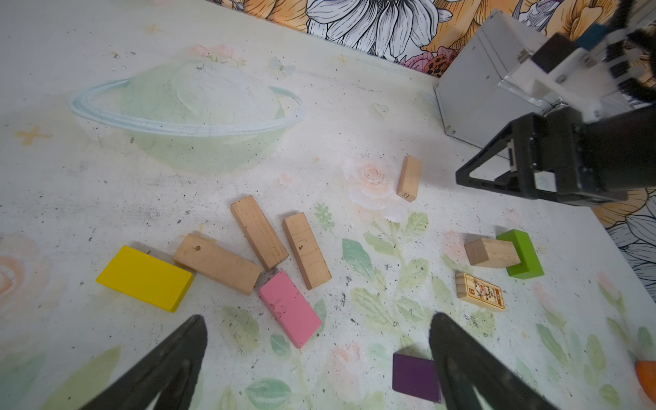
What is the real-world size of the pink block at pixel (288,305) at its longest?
2.4 in
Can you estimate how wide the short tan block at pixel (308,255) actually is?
1.1 in
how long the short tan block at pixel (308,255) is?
2.9 in
